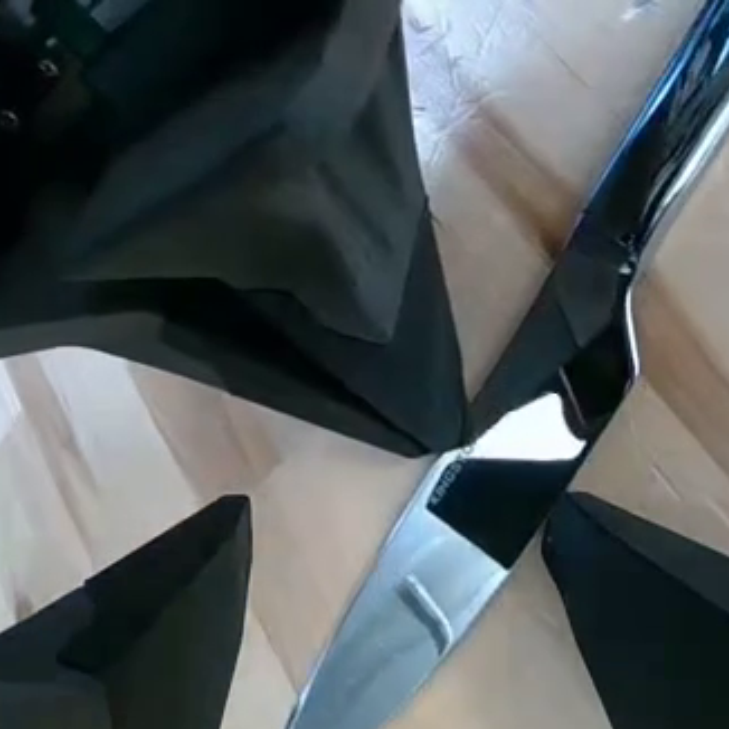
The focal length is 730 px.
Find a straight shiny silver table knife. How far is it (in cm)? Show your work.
Pixel: (569, 367)
Opposite edges: (505, 352), (611, 414)
Size in pixels = sqrt((611 - 505)^2 + (414 - 352)^2) = 123 px
True size: about 1.7 cm
Depth = focal length * true size / size in pixels = 730 * 1.7 / 123 = 10.1 cm
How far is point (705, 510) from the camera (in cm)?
8.8
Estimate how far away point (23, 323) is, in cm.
8.4
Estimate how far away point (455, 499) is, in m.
0.112
